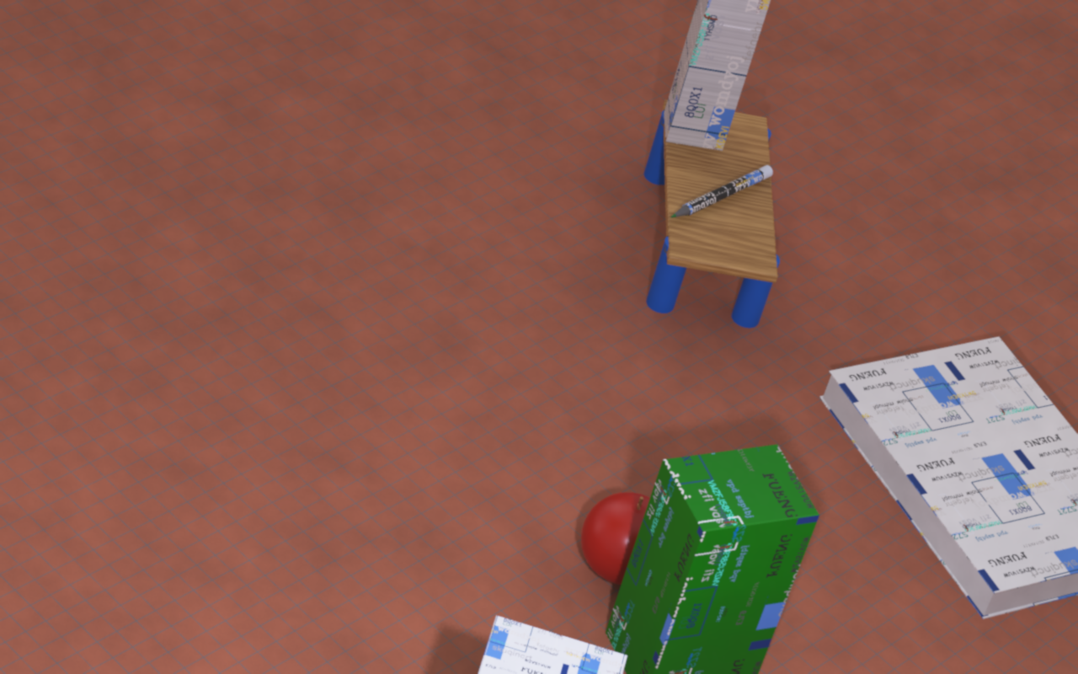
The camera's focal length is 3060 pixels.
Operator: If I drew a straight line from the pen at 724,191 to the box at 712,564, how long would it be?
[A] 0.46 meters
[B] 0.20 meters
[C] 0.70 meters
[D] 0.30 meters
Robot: A
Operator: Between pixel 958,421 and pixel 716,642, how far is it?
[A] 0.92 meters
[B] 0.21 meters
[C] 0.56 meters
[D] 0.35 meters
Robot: D
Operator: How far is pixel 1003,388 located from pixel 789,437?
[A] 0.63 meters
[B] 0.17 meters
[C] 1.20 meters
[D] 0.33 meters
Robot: B
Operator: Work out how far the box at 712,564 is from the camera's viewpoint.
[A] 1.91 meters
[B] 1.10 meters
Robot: A
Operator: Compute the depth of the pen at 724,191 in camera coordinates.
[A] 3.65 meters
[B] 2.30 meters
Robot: B
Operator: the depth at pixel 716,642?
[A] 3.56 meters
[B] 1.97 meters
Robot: B
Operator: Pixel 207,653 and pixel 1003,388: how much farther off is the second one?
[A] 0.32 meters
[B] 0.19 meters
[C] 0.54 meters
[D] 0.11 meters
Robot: A
